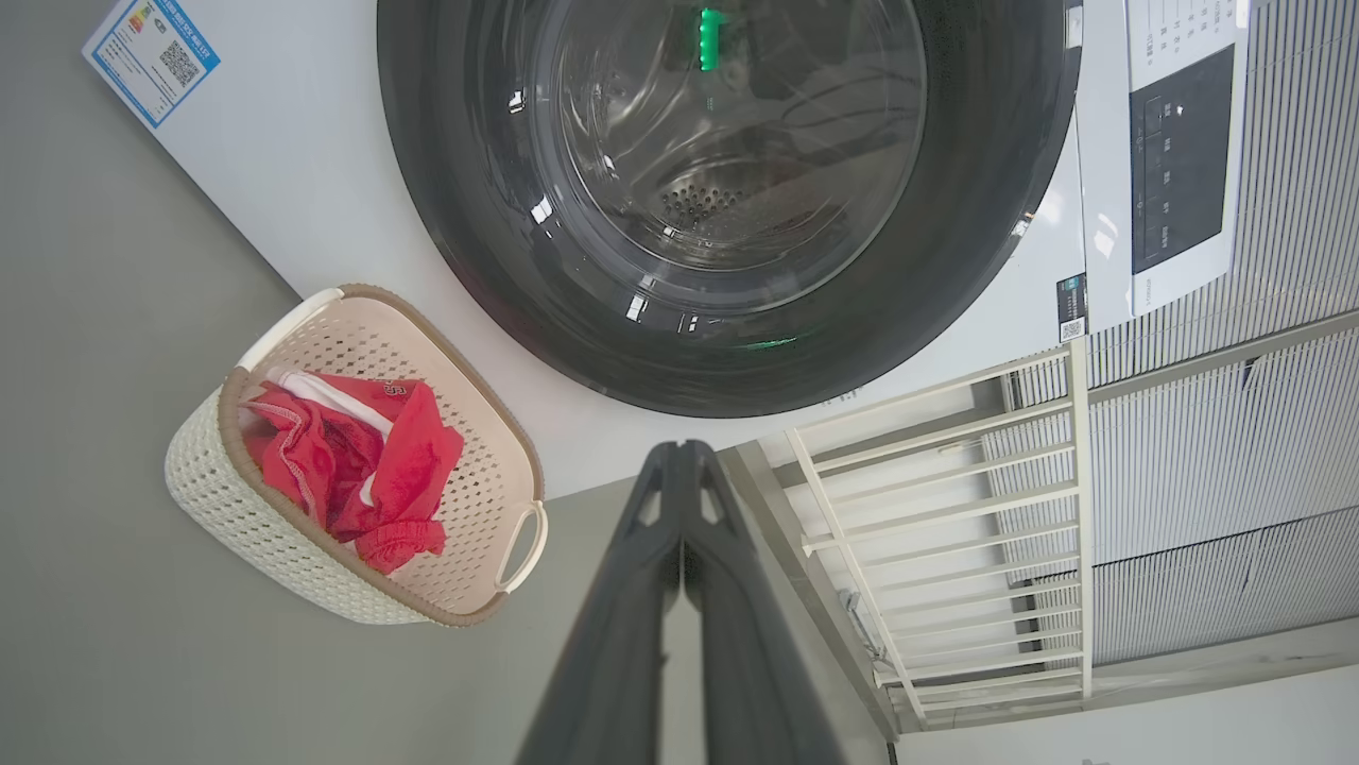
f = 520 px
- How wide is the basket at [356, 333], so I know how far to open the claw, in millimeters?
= 289
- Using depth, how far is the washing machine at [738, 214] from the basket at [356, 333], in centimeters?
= 38.0
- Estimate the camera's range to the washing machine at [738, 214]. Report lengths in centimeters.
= 45.9
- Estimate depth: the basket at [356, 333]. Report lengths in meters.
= 0.489
